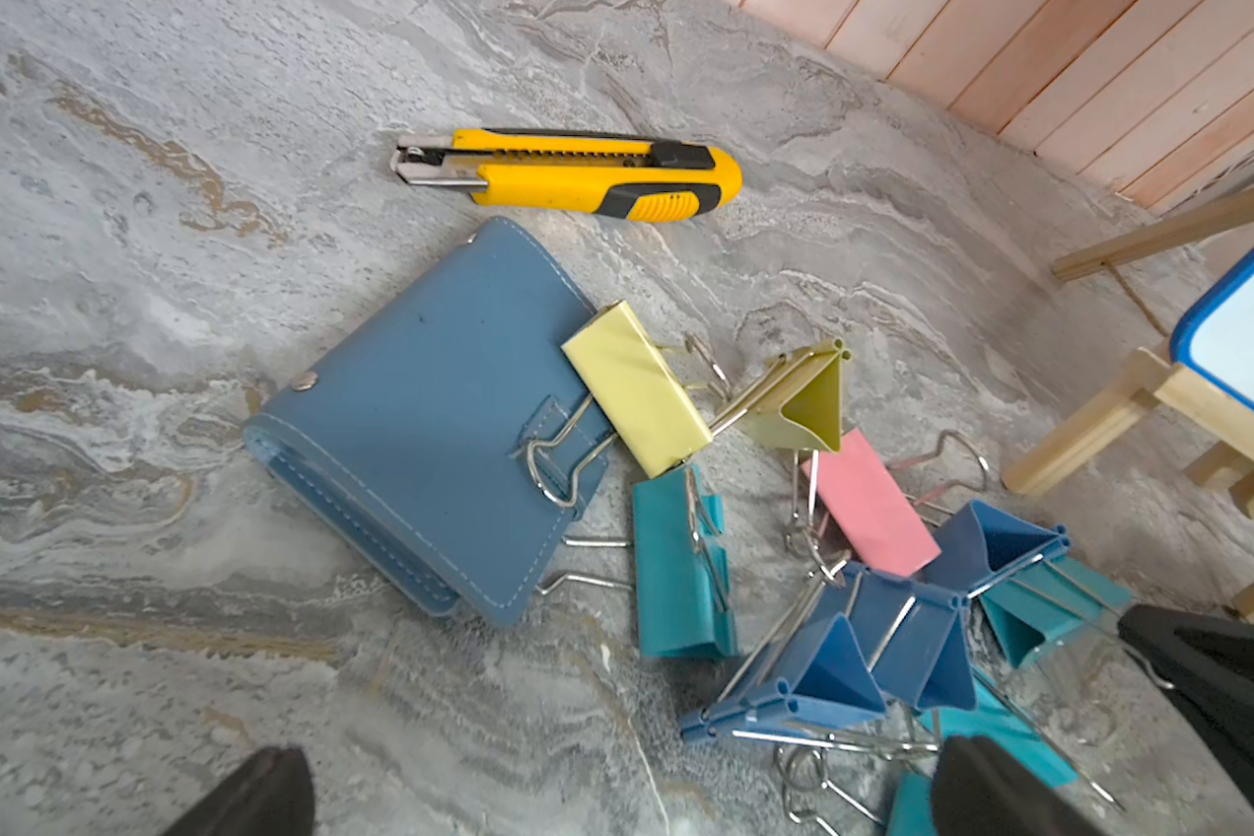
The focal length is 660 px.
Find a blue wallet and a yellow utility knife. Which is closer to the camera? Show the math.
Blue wallet: pixel (399, 438), depth ≈ 16.9 cm
Yellow utility knife: pixel (643, 179), depth ≈ 26.4 cm
Depths: 16.9 < 26.4
Closer: blue wallet
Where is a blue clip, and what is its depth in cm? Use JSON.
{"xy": [682, 578], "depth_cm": 19.3}
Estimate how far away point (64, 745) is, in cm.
13.3
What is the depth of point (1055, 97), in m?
0.545
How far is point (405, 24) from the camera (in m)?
0.267
